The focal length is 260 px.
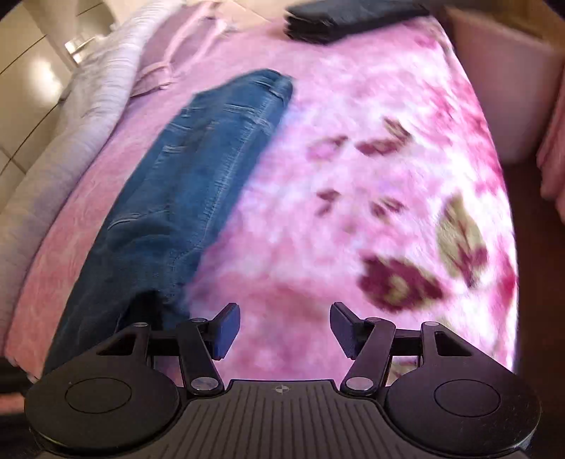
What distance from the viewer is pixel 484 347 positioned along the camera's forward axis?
14.4cm

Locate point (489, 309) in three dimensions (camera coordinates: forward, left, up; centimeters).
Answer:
(15.4, -17.1, -4.8)

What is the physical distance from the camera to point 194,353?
2.88 inches

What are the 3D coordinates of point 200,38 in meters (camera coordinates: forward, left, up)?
(0.650, 0.246, 0.703)

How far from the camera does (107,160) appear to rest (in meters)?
0.559

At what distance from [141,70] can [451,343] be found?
971 millimetres

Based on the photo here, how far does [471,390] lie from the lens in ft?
0.149

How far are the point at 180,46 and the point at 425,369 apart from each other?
37.36 inches

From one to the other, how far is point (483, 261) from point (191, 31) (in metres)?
0.962

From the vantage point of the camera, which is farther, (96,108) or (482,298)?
(96,108)

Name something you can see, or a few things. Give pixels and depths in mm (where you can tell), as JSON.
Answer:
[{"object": "jeans", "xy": [198, 184]}, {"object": "pale pink garment", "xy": [184, 53], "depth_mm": 650}, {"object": "striped grey cover", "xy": [81, 117]}]

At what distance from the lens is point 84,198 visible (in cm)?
51.3

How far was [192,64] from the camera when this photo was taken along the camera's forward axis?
69.1cm

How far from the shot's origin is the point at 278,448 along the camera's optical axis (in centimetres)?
3.9

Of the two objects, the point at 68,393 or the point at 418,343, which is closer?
the point at 68,393

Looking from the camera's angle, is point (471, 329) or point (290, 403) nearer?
point (290, 403)

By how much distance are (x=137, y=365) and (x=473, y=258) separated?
232 millimetres

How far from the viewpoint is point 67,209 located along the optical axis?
1.628 ft
